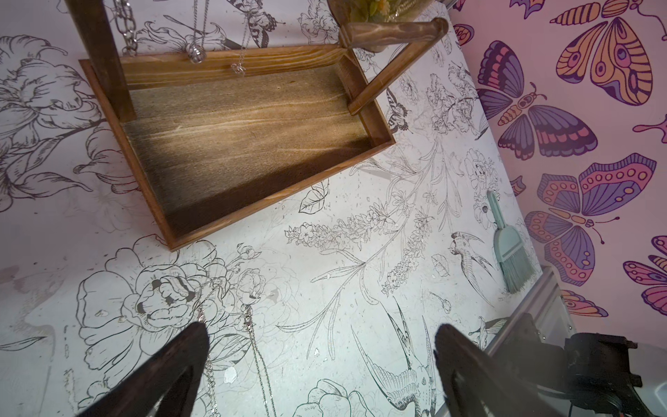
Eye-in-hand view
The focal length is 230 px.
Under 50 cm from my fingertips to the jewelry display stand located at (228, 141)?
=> Yes
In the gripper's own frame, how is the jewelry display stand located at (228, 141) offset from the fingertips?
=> 10.2 cm left, then 3.1 cm up, then 19.1 cm forward
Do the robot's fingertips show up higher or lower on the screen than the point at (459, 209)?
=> Lower
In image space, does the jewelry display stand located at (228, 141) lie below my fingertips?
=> No
